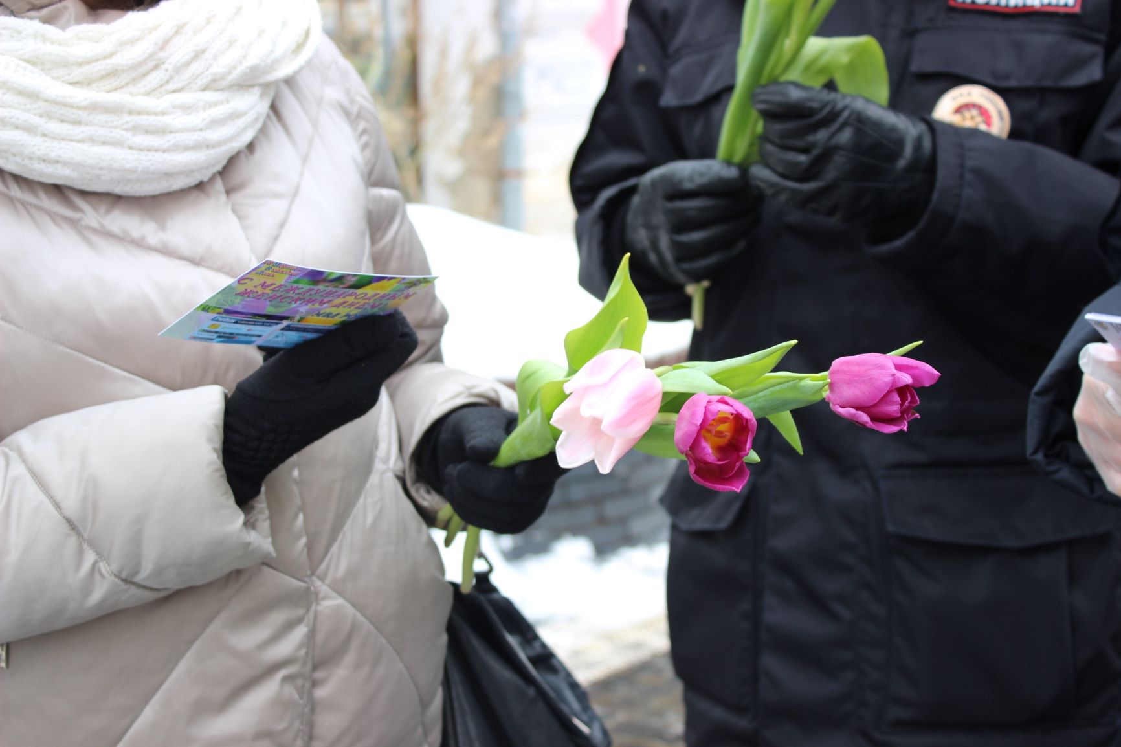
Kindly provide the distance between the uniform chest pocket at pixel (1011, 73) and pixel (818, 586).
A: 0.5 meters
B: 0.3 meters
Answer:
A
Please tell me the depth of the uniform chest pocket at pixel (1011, 73) as seen from the camera.
A: 1.4 meters
B: 0.7 meters
C: 2.8 meters
Answer:
A
Distance of pixel (92, 338) from the lens?
A: 0.2 meters
B: 1.1 meters
C: 0.6 meters
D: 0.3 meters
Answer:
B
Between the uniform flap pocket at pixel (1009, 57) and pixel (367, 524), how far is it?
A: 0.7 meters
B: 3.0 meters
C: 1.9 meters
D: 1.1 meters
Answer:
A
